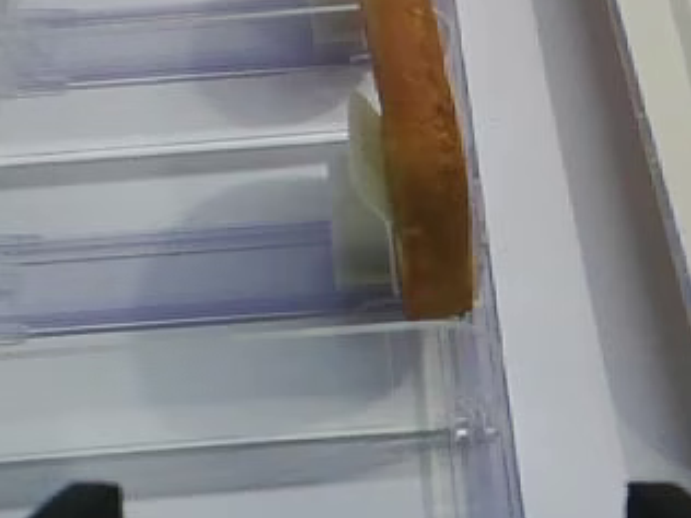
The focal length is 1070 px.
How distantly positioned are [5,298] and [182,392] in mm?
77

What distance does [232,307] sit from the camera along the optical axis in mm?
365

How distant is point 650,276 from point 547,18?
128 mm

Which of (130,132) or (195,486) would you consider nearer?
(195,486)

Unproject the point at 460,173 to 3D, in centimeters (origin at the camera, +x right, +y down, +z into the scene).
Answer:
(2.9, -2.2, 27.1)

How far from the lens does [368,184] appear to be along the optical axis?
30.1cm

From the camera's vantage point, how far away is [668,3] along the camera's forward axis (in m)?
0.425

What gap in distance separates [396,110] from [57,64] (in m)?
0.218

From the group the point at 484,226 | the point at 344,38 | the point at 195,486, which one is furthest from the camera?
the point at 344,38

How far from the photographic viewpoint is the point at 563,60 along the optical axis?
1.393 feet

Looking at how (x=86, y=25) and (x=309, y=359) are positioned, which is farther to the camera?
(x=86, y=25)

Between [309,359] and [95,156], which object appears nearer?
[309,359]

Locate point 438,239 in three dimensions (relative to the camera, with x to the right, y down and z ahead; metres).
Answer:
(0.024, -0.005, 0.281)

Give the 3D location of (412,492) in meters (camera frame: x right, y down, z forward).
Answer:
(0.020, 0.071, 0.321)

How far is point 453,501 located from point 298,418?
0.056 m

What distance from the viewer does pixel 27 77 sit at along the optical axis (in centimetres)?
43.7

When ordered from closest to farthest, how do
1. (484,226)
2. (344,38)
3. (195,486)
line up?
1. (195,486)
2. (484,226)
3. (344,38)

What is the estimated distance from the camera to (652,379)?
34.1cm

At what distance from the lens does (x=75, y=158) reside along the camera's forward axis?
0.409m

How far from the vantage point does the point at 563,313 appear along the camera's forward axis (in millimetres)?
357

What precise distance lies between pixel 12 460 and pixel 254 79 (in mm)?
176

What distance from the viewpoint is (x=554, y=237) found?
0.376m

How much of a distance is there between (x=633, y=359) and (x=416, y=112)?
12.9 cm
